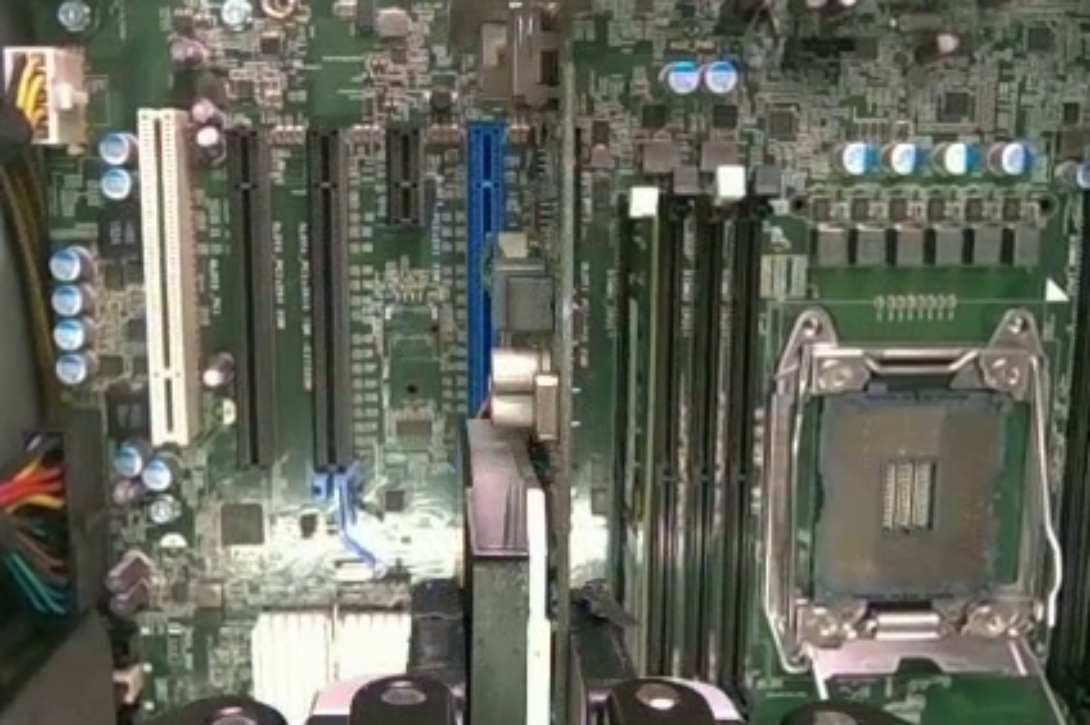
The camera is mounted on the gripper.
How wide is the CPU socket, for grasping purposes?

That'd be about 7.9 centimeters.

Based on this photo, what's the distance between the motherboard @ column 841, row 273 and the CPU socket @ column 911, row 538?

I'd say 7.7 centimeters.

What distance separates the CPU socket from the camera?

Maybe 27.7 centimeters.

